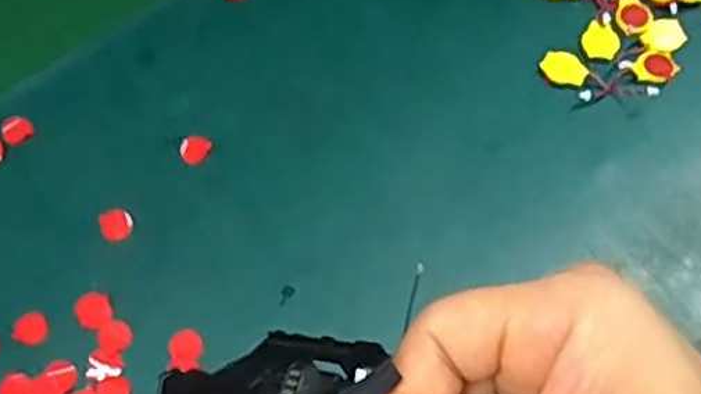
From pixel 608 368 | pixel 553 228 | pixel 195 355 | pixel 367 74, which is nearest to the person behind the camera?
pixel 608 368

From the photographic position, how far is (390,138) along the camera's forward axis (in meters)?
0.443

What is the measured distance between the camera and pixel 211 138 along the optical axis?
443 millimetres

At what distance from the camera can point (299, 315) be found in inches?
15.54

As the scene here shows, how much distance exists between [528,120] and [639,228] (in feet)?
0.267

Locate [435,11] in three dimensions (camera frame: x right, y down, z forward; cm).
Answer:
(4.9, -10.7, 48.5)

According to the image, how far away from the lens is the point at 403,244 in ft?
1.358

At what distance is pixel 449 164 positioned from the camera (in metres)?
0.433

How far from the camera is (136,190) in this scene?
0.427m

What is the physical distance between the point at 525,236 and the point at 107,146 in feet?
0.743

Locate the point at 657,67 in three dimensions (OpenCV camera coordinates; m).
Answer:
(0.167, -0.070, 0.463)

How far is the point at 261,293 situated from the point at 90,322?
8.5 centimetres

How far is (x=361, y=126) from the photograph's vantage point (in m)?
0.447

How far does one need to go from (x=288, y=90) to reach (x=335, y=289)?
0.121 m

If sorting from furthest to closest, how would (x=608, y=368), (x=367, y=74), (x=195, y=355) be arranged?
(x=367, y=74), (x=195, y=355), (x=608, y=368)

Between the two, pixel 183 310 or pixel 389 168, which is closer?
pixel 183 310

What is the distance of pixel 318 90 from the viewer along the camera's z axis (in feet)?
1.506

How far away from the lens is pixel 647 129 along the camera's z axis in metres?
0.449

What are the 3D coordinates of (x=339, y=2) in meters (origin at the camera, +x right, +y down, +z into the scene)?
(-0.007, -0.114, 0.487)

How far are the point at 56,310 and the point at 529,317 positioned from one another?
268 millimetres

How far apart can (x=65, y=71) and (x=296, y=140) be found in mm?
142

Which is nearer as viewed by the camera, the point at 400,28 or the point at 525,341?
the point at 525,341

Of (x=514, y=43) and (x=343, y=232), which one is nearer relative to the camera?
(x=343, y=232)
